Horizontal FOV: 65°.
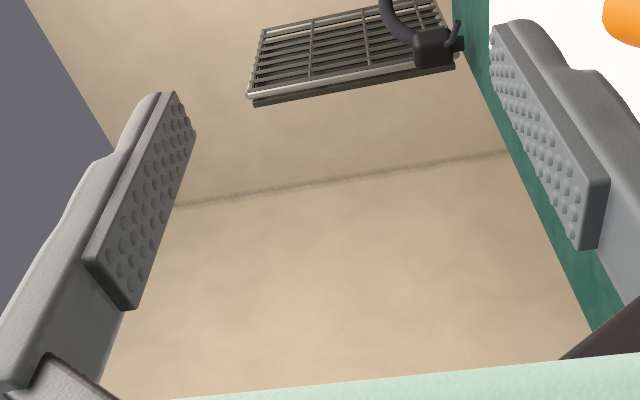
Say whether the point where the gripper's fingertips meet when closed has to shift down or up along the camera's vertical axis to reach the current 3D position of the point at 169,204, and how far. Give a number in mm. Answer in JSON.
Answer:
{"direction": "down", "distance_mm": 31}

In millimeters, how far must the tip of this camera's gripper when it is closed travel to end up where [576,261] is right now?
519

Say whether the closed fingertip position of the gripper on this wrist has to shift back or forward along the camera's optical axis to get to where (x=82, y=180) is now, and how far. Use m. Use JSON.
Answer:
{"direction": "back", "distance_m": 0.024}

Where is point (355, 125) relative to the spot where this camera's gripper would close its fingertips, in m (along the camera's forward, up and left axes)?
(2.841, 0.413, -0.208)

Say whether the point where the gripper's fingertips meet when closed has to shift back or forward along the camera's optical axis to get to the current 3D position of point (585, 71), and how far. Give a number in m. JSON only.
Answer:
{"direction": "back", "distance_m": 0.035}

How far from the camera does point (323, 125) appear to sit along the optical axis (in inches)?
117.10

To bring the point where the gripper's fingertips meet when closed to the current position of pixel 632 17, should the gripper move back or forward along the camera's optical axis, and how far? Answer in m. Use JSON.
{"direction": "forward", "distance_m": 0.059}

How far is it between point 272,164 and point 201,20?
974 millimetres

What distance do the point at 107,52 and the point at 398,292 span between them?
1.987 m

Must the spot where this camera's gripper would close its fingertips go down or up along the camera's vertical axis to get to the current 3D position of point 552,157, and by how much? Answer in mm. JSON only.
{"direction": "down", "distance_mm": 23}

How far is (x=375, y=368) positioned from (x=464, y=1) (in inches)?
66.54

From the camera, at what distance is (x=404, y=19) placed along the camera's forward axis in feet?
4.352

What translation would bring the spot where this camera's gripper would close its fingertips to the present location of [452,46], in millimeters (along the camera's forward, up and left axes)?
(797, 255, -243)

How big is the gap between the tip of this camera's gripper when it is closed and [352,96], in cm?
277.5

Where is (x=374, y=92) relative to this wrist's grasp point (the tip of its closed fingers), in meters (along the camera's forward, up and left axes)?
(2.694, 0.578, -0.305)

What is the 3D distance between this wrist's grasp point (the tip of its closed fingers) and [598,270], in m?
0.466

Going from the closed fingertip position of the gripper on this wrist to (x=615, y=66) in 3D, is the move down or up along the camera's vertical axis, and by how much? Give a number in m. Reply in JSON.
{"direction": "up", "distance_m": 0.063}

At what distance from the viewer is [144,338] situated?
2625mm

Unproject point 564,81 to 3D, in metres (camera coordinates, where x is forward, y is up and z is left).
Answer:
(0.094, 0.022, -0.046)

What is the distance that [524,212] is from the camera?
106.18 inches
